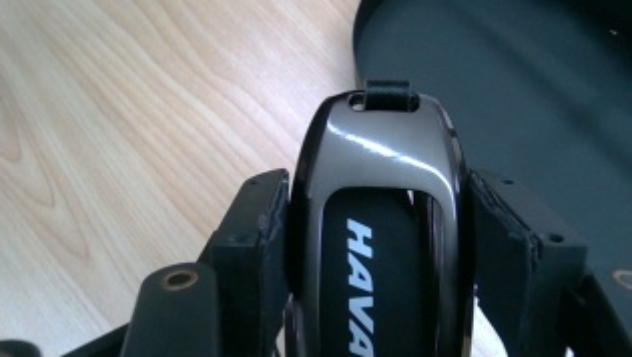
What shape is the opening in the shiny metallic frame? It looks like a long rectangle with rounded corners.
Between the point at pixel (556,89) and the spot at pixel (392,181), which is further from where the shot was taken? The point at pixel (556,89).
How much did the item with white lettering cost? Can't tell from the photo
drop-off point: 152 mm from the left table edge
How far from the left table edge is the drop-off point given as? 152 mm
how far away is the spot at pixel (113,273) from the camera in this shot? 24.4cm.
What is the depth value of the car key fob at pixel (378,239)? 8.5cm.
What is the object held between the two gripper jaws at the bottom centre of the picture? A key fob
